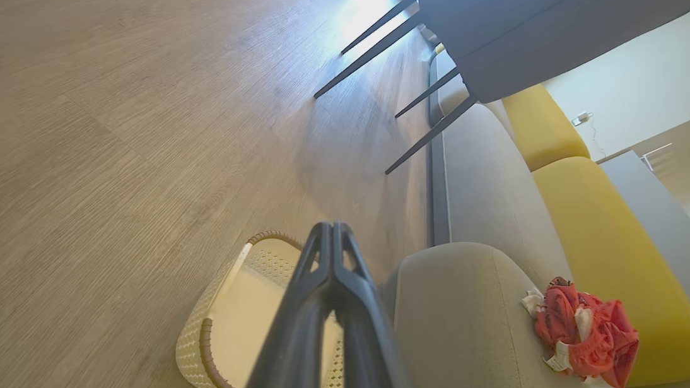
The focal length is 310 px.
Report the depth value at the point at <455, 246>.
About 69.2 cm.
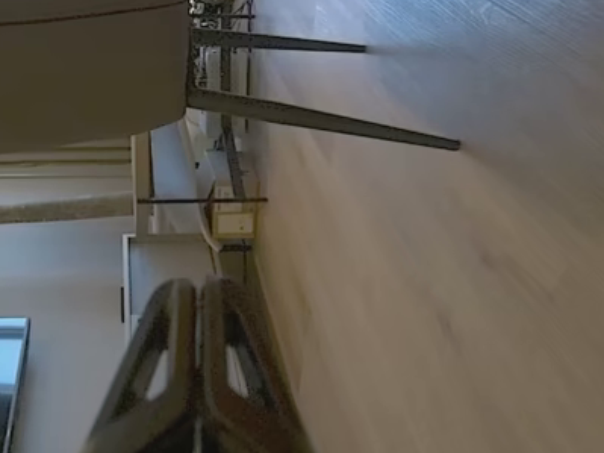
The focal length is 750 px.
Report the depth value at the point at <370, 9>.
About 147.6 cm.
